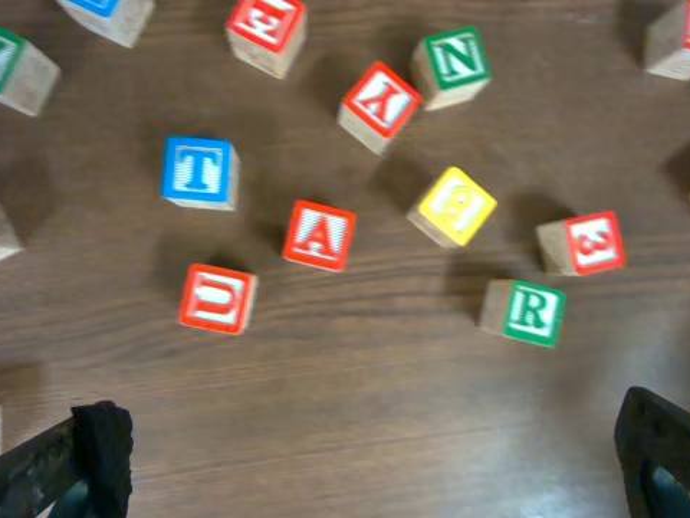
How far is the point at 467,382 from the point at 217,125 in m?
0.20

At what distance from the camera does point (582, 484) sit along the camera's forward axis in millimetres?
272

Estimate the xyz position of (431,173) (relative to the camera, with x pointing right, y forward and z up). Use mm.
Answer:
(51, 270, 50)

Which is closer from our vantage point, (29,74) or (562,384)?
(29,74)

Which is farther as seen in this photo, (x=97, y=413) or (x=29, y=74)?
(x=29, y=74)

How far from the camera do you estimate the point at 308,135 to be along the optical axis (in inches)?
10.43

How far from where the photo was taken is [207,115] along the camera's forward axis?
26.1 centimetres

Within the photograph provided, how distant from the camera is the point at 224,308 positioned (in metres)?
0.23

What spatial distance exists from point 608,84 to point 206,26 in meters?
0.24

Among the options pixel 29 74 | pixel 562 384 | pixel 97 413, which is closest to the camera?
pixel 97 413

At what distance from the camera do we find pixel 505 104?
27.5 cm

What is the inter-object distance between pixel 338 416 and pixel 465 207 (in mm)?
133

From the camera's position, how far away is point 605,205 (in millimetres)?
279

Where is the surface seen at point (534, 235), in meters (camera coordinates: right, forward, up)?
(0.113, 0.274, 0.014)

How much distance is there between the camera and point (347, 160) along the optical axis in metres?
0.27

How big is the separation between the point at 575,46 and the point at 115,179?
28.1 cm

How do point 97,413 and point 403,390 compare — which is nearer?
point 97,413

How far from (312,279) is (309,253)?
3.3cm

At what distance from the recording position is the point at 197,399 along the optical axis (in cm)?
25.5

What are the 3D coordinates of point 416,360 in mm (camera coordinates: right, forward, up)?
(41, 266, -58)

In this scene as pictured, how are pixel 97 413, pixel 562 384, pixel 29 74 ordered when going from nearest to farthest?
pixel 97 413, pixel 29 74, pixel 562 384

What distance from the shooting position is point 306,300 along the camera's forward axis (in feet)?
0.86

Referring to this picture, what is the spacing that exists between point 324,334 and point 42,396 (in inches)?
5.94
